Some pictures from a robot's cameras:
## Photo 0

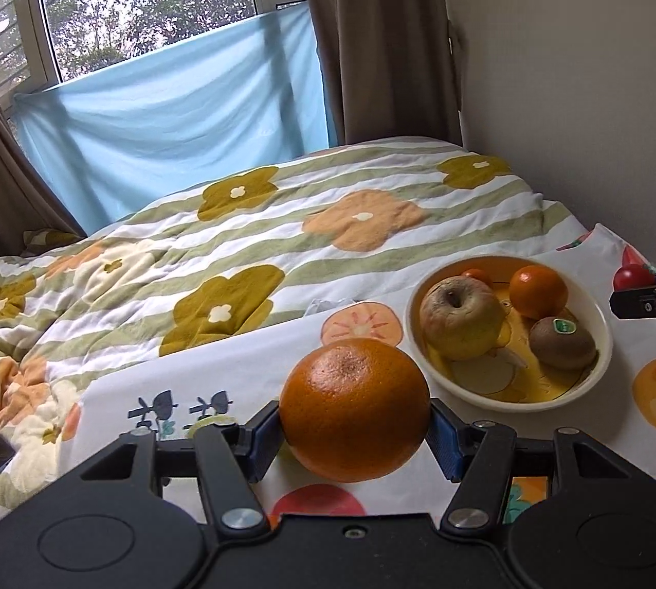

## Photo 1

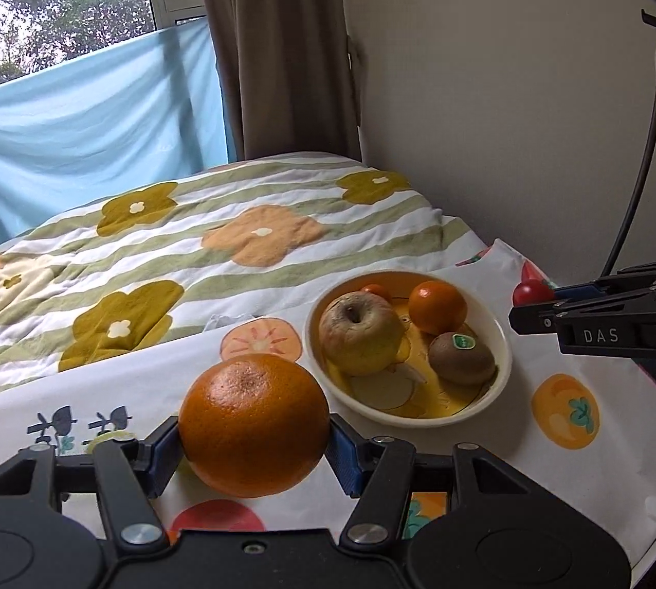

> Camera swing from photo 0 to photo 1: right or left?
right
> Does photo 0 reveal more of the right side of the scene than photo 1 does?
no
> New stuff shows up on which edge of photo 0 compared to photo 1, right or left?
left
